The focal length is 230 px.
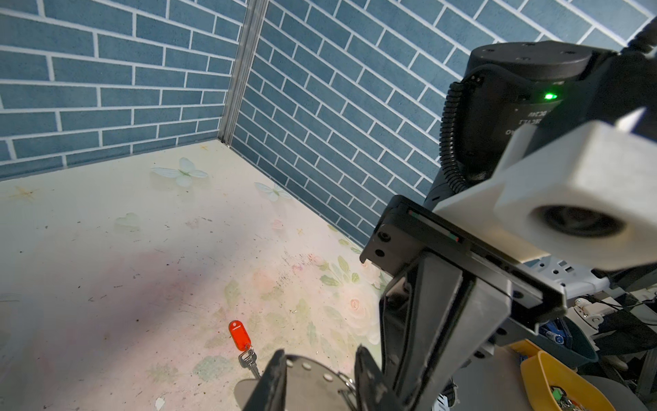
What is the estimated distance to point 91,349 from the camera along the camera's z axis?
0.917 ft

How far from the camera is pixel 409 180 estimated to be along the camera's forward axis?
0.653 m

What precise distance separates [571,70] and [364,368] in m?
0.158

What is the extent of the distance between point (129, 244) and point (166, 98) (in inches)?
13.93

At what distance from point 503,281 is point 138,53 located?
2.117 ft

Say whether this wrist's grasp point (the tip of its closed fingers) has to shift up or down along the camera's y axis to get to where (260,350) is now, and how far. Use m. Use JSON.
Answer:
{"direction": "down", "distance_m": 0.138}

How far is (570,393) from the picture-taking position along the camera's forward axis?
651mm

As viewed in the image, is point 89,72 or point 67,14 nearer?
point 67,14

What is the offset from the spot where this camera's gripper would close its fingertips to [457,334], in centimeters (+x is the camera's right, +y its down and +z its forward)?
(6.0, -0.7, 0.5)

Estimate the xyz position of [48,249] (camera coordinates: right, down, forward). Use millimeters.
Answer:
(-388, 32, 329)

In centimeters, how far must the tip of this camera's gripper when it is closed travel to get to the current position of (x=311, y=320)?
38.5

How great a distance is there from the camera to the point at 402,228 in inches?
4.78

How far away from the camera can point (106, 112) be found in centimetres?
45.6

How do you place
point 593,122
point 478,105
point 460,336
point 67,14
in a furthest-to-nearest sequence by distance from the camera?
1. point 67,14
2. point 478,105
3. point 460,336
4. point 593,122

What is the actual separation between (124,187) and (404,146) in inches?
25.66

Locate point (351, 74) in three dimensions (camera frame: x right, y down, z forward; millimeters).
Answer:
(84, -364, 599)

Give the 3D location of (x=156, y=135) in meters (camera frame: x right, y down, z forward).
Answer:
(-0.413, -0.212, 0.584)

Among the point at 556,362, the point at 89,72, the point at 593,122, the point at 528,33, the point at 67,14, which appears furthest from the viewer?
the point at 556,362

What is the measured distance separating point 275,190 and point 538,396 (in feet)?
2.783

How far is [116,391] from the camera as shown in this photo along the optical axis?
10.47 inches

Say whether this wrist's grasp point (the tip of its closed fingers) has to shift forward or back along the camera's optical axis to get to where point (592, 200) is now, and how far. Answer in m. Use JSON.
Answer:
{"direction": "back", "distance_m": 0.038}

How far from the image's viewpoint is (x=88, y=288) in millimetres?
319

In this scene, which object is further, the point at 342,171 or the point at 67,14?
the point at 342,171

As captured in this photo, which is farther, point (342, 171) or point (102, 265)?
point (342, 171)

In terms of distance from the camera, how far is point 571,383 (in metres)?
0.642

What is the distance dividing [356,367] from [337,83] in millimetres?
667

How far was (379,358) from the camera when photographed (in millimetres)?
471
